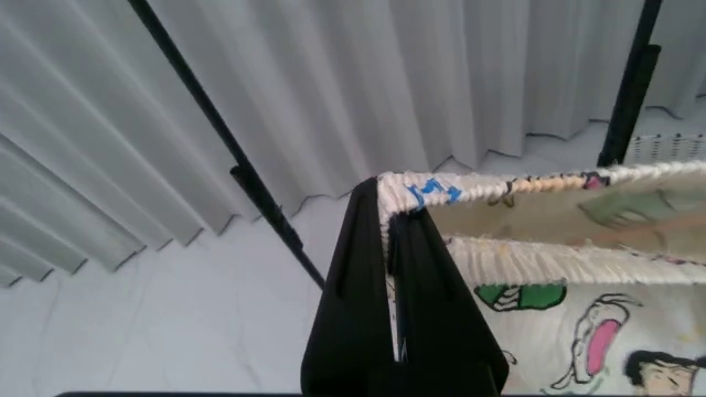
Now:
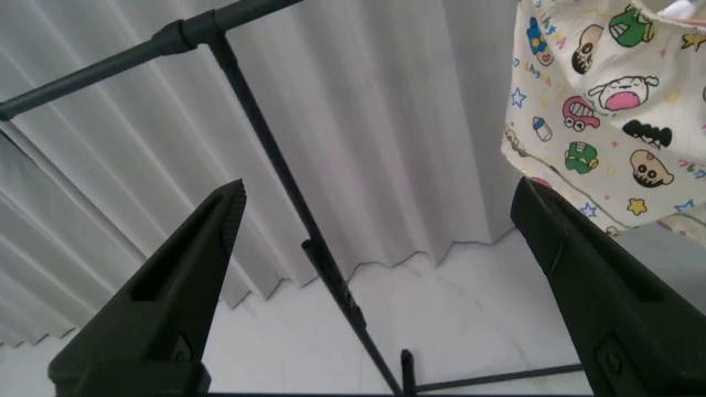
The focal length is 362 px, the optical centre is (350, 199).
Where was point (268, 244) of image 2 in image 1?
[215, 181]
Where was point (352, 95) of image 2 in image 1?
[287, 25]
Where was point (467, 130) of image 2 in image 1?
[403, 63]
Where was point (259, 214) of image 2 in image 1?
[202, 151]
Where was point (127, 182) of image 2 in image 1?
[53, 120]
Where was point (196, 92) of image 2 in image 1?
[118, 19]
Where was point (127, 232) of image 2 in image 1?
[62, 173]
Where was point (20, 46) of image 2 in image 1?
out of view
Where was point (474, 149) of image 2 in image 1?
[411, 82]
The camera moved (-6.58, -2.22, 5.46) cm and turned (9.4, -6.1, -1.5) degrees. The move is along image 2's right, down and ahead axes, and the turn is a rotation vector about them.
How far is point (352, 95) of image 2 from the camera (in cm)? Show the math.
Same point in image 1: (287, 25)
Lens distortion: small
With the camera's turn undone = (287, 25) rotated by (-9.4, 6.1, 1.5) degrees = (332, 94)
Shift in x = 332 - 352 = -20 px
Pixels from centre = 332 - 350 = -18 px
Depth = (focal length · move right - pixels from centre · move ahead) / shift = (362 · (-6.58) - (-18) · 5.46) / (-20) = (-2381.96 - (-98.28)) / (-20) = -2283.68 / (-20) = 114.2 cm
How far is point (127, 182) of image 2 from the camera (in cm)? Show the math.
Same point in image 1: (53, 120)
Lens distortion: small
With the camera's turn undone = (53, 120) rotated by (-9.4, 6.1, 1.5) degrees = (119, 178)
Shift in x = 119 - 127 = -8 px, too small to triangulate
Estimated depth ≈ 128.1 cm
